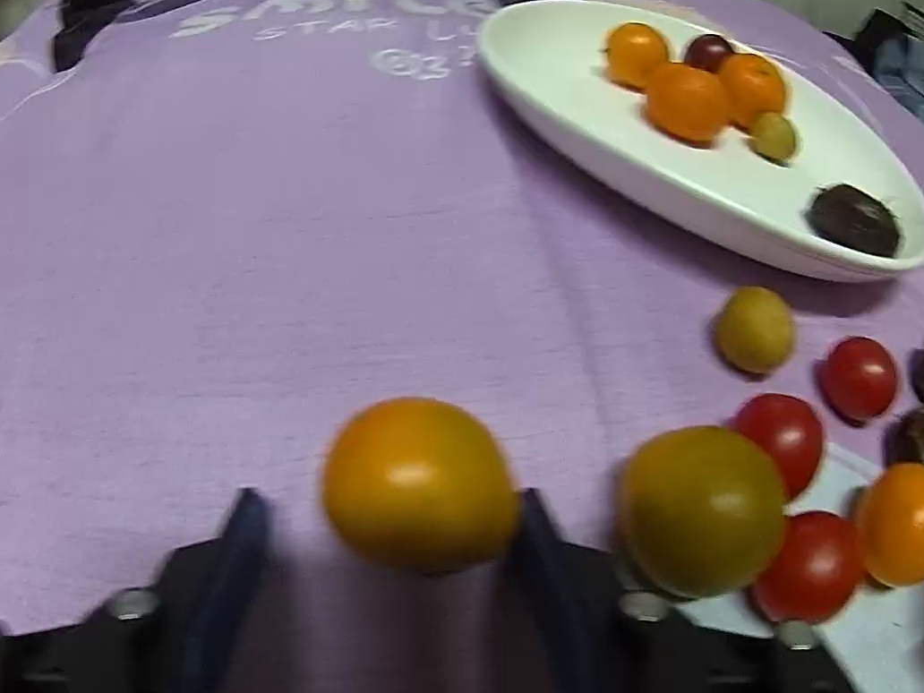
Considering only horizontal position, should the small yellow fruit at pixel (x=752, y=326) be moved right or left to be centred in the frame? left
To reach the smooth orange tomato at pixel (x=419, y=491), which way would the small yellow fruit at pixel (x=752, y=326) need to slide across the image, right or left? left
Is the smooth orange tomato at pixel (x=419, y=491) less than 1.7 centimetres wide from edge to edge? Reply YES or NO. NO
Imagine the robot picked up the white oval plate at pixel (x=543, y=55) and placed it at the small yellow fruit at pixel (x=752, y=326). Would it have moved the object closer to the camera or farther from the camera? closer
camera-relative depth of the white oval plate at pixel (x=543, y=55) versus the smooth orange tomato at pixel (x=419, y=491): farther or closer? farther
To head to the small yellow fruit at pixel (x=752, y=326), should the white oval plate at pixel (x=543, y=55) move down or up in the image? down
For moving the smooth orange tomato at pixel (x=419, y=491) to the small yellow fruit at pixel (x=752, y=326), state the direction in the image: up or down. up
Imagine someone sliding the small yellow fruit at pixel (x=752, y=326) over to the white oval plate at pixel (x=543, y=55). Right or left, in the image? left
